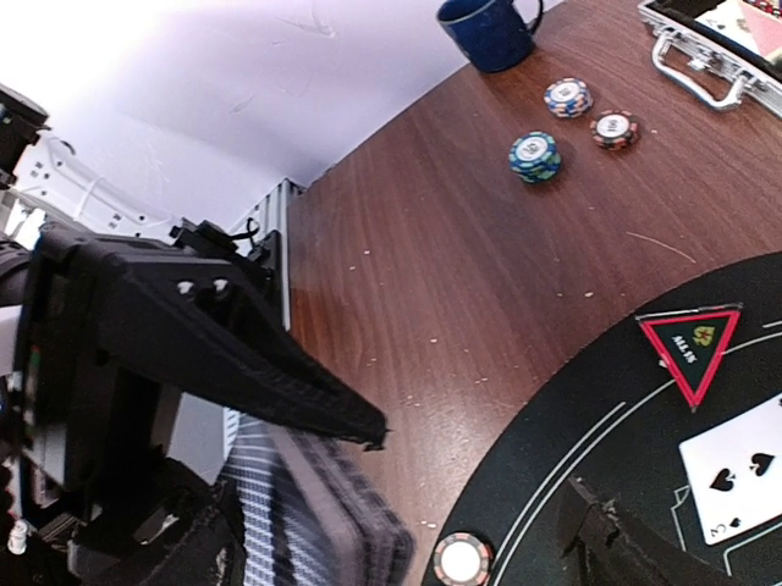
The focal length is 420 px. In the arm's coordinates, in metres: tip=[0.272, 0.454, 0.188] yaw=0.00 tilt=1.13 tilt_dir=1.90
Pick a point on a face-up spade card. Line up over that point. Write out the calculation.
Face-up spade card: at (734, 458)
Where the gripper would land: (403, 511)
Error right in the picture ~ 0.102 m
Error up in the picture ~ 0.007 m
Picture right, in the arm's axes = (cos(yaw), sin(yaw)) = (cos(0.00), sin(0.00)) = (1.000, 0.000)
Picture up, in the arm's axes = (-sin(yaw), cos(yaw)) = (0.000, 1.000)
Move = error right * picture right + error up * picture up = 0.102 * (1.000, 0.000) + 0.007 * (0.000, 1.000) = (0.102, 0.007) m
New position = tip + move = (0.272, 0.454) + (0.102, 0.007) = (0.374, 0.461) m
Length of the move = sqrt(0.102**2 + 0.007**2) = 0.102 m
Already lined up (within 0.02 m)? 0.102 >= 0.02, so no
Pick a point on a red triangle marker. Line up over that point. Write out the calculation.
Red triangle marker: at (690, 338)
Where the gripper would land: (403, 511)
Error right in the picture ~ 0.096 m
Error up in the picture ~ 0.082 m
Picture right, in the arm's axes = (cos(yaw), sin(yaw)) = (cos(0.00), sin(0.00)) = (1.000, 0.000)
Picture up, in the arm's axes = (-sin(yaw), cos(yaw)) = (0.000, 1.000)
Move = error right * picture right + error up * picture up = 0.096 * (1.000, 0.000) + 0.082 * (0.000, 1.000) = (0.096, 0.082) m
New position = tip + move = (0.272, 0.454) + (0.096, 0.082) = (0.368, 0.536) m
Length of the move = sqrt(0.096**2 + 0.082**2) = 0.126 m
Already lined up (within 0.02 m)? 0.126 >= 0.02, so no
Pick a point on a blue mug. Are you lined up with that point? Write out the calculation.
Blue mug: at (486, 29)
Where the gripper would land: (403, 511)
Error right in the picture ~ 0.055 m
Error up in the picture ~ 0.432 m
Picture right, in the arm's axes = (cos(yaw), sin(yaw)) = (cos(0.00), sin(0.00)) = (1.000, 0.000)
Picture up, in the arm's axes = (-sin(yaw), cos(yaw)) = (0.000, 1.000)
Move = error right * picture right + error up * picture up = 0.055 * (1.000, 0.000) + 0.432 * (0.000, 1.000) = (0.055, 0.432) m
New position = tip + move = (0.272, 0.454) + (0.055, 0.432) = (0.327, 0.886) m
Length of the move = sqrt(0.055**2 + 0.432**2) = 0.435 m
Lined up (within 0.02 m)? 0.435 >= 0.02, so no
